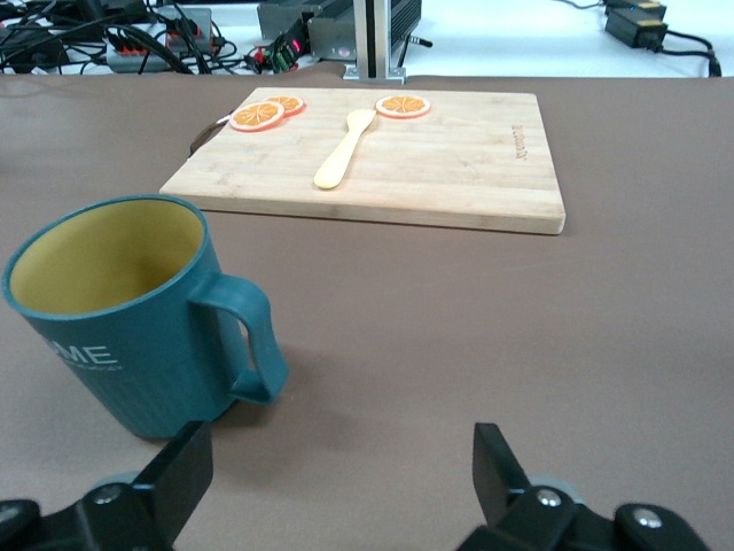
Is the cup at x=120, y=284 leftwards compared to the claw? Yep
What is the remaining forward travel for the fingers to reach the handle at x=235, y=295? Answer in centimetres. Roughly 2.5 centimetres
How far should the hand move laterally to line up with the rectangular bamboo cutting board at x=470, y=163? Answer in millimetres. Right 97 millimetres
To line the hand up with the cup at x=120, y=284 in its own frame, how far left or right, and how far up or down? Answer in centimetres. Left 12.6 centimetres, up 5.3 centimetres
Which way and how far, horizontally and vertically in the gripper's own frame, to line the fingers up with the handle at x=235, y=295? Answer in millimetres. Left 46 millimetres, up 54 millimetres
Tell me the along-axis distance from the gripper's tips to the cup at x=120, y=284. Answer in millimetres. Roughly 81 millimetres
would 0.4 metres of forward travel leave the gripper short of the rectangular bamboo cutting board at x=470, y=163 Nope
